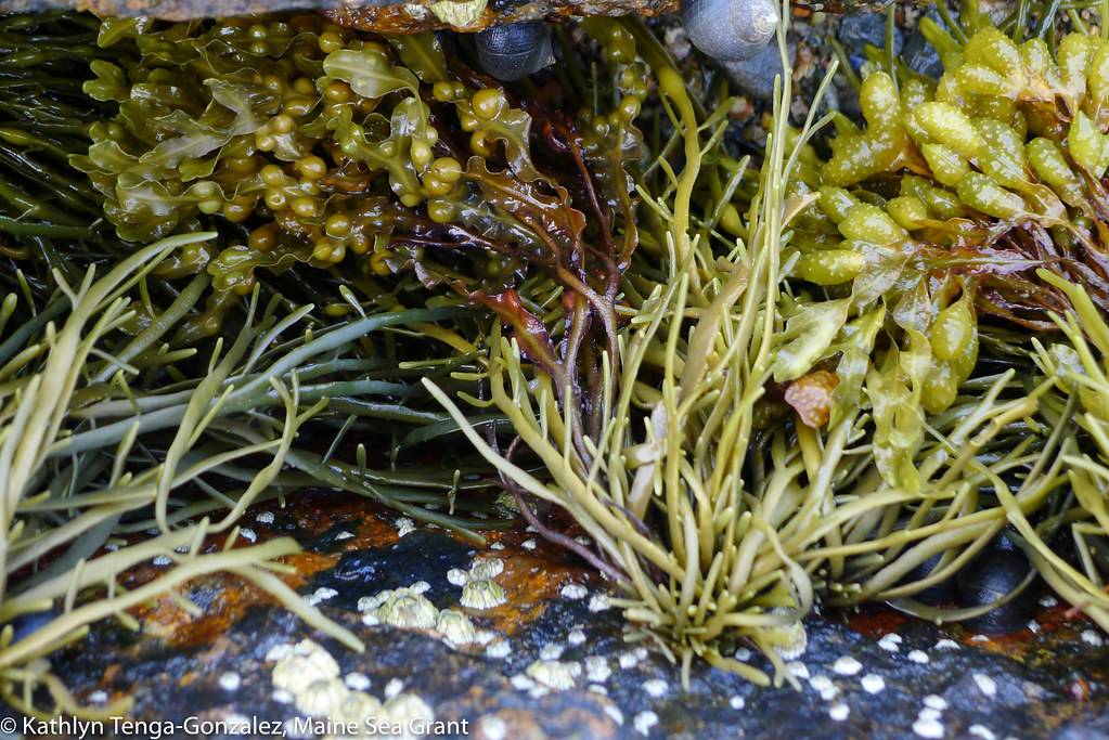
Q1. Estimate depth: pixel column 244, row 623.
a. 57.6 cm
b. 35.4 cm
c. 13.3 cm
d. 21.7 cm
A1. d

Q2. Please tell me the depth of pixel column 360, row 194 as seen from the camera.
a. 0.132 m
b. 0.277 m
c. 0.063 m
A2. b

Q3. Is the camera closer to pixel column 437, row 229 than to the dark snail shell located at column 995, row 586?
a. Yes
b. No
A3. b

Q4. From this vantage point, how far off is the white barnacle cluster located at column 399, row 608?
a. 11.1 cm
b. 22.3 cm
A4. b

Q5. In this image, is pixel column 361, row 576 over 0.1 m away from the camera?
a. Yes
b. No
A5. a

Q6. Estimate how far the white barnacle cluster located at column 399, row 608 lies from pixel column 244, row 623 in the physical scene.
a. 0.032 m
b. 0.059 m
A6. a

